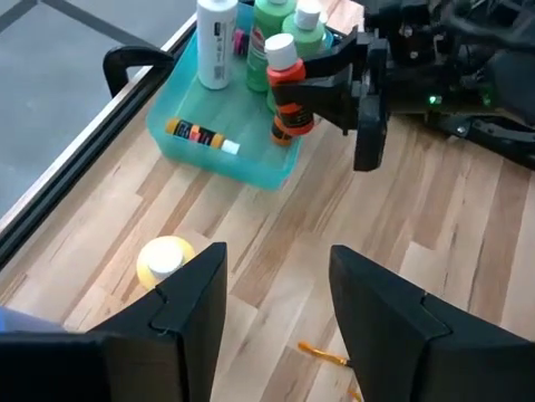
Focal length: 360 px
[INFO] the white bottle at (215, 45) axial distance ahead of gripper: 40.6 centimeters.
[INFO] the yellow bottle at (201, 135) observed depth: 44.3 centimeters.
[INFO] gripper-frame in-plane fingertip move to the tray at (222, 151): 4.1 centimeters left, 3.1 centimeters down.
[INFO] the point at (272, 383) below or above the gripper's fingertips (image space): Below.
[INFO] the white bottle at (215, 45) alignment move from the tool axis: 5.3 centimeters left, 8.9 centimeters up.
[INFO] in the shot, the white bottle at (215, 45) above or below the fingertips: Above.
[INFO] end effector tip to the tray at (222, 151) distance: 32.7 centimeters.
